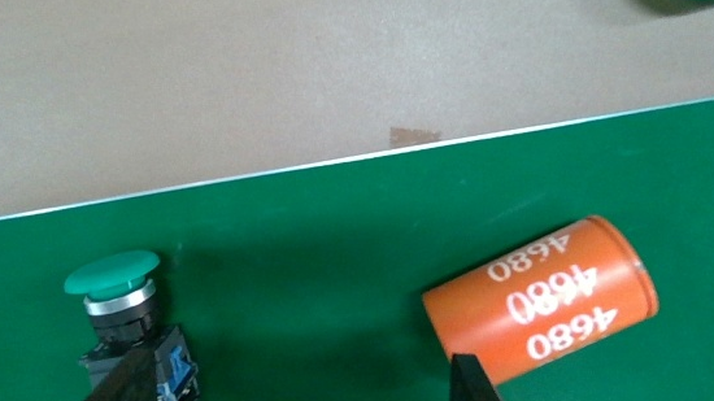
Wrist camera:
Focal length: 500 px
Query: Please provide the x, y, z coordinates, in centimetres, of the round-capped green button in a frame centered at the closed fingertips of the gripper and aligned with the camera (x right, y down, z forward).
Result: (-8.9, -1.9, 5.1)
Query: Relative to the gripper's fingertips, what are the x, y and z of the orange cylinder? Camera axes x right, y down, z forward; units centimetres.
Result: (10.2, -2.0, 3.1)
